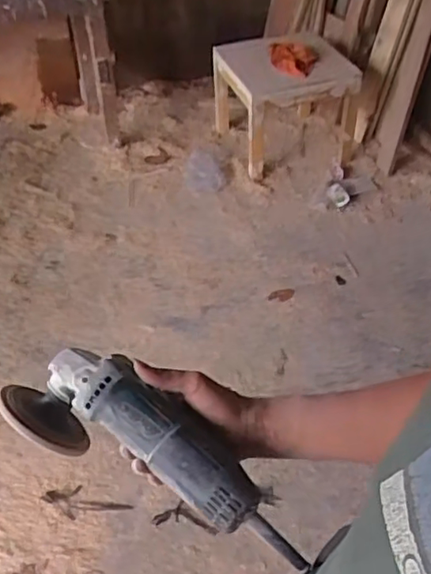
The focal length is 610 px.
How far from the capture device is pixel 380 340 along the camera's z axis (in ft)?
6.973

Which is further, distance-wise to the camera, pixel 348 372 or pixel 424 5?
pixel 424 5

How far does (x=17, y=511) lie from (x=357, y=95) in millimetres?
2183

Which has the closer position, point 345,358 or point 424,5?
point 345,358

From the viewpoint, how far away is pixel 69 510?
5.543ft

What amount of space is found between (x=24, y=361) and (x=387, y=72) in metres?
1.913

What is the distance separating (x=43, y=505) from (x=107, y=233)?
4.223 feet

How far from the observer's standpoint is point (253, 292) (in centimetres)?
234.8

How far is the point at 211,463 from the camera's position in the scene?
53.6cm

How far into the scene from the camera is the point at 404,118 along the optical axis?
2.670 meters

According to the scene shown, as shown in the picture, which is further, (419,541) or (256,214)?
(256,214)

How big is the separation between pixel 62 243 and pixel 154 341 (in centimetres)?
72.6

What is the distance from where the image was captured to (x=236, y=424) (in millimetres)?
579

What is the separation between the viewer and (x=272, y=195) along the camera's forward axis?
2756mm

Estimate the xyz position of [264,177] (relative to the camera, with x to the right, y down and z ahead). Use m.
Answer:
(0.226, -0.495, 2.861)

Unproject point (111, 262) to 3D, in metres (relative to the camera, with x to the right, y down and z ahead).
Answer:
(-0.421, -0.097, 2.509)

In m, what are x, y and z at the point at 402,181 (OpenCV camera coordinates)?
(0.844, -0.471, 2.803)

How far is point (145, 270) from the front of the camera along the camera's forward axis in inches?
97.62

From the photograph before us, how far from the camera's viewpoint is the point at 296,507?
5.446ft

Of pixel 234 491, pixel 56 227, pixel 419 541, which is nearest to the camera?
pixel 419 541

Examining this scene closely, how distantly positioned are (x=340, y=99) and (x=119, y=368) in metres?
2.356

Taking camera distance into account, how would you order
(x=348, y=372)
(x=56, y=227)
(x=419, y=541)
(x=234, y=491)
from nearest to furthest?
(x=419, y=541)
(x=234, y=491)
(x=348, y=372)
(x=56, y=227)

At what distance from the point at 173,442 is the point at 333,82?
94.86 inches
